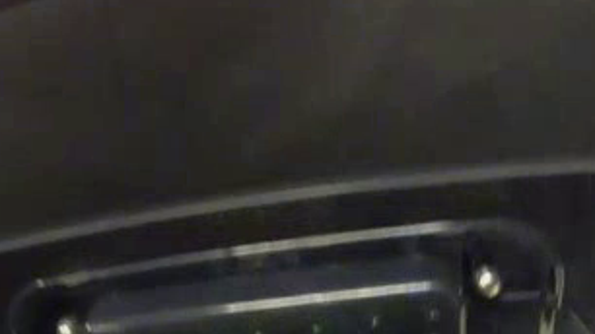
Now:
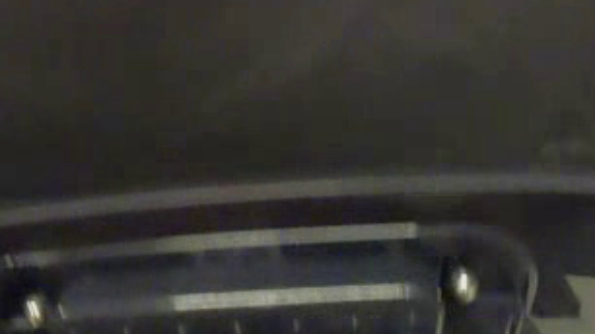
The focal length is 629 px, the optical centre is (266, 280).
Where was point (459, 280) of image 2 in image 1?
[482, 277]
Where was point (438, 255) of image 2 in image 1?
[457, 251]
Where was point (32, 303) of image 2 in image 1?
[63, 325]
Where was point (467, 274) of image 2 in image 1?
[490, 271]
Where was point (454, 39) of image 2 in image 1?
[483, 62]
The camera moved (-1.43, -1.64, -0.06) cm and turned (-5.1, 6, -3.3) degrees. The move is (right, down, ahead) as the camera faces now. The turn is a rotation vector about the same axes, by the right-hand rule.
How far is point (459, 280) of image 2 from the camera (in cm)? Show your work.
In image 1: (482, 277)
Lens distortion: too large to triangulate
Estimated depth ≈ 22.2 cm
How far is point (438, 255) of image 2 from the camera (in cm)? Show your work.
In image 1: (457, 251)
Lens distortion: too large to triangulate
Estimated depth ≈ 21.8 cm
